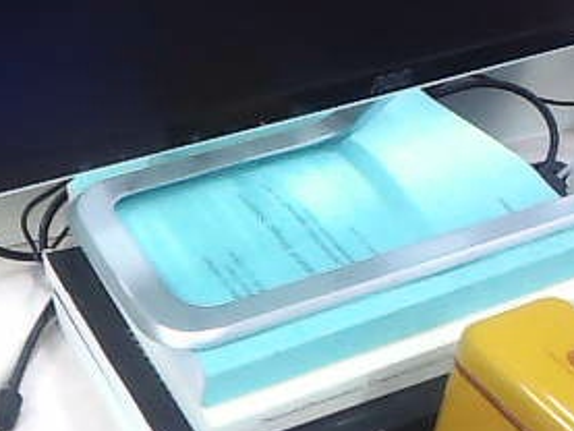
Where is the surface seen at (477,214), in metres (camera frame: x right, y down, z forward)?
(0.105, 0.000, 0.543)

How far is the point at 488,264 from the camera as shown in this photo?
513 millimetres

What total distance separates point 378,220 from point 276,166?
7.4cm

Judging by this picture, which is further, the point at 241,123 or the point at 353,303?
the point at 353,303

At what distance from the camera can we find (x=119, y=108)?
39.8cm

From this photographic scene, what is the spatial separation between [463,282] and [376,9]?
14.9 centimetres

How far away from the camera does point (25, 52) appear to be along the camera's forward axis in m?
0.361

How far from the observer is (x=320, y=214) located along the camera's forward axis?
0.532 meters

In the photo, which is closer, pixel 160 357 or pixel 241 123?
pixel 241 123

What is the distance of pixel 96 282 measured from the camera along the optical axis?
1.785 feet

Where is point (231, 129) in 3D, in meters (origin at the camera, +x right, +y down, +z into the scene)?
(-0.026, -0.040, 0.439)

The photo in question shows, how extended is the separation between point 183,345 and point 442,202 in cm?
18.9

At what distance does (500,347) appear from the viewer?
0.406 m

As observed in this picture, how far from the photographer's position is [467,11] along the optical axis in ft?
1.571

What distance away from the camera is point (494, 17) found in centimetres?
49.0

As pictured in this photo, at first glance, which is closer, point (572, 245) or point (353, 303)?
point (353, 303)

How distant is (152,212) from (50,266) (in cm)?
8.2

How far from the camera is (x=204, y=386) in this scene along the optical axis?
0.434m

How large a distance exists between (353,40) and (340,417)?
0.185 meters

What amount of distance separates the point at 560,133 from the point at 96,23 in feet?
1.587

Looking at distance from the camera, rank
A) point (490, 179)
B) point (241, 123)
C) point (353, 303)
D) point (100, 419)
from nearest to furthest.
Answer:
point (241, 123) < point (353, 303) < point (100, 419) < point (490, 179)

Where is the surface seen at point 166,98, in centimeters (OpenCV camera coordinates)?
(-5.2, -5.1, 40.9)

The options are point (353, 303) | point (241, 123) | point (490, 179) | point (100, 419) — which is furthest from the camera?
point (490, 179)
